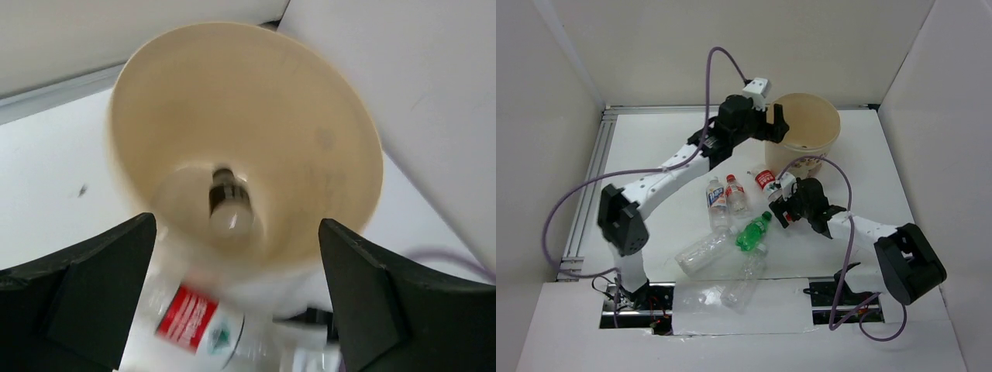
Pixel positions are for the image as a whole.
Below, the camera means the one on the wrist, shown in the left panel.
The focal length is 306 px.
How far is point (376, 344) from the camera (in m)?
0.08
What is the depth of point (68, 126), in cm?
44.9
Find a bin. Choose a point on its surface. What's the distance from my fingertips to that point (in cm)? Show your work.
Where the fingertips would meet: pixel (235, 222), depth ~ 14.9 cm
Bin: pixel (325, 155), depth ~ 33.9 cm
Forward = object depth - fingertip depth = 33.9 - 14.9 = 19.0 cm
Right of the fingertips ~ 9.3 cm
Down from the fingertips ~ -5.4 cm
Straight-line distance = sqrt(forward**2 + right**2 + down**2) = sqrt(19.0**2 + 9.3**2 + (-5.4)**2) = 21.8 cm
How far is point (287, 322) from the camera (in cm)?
35.9
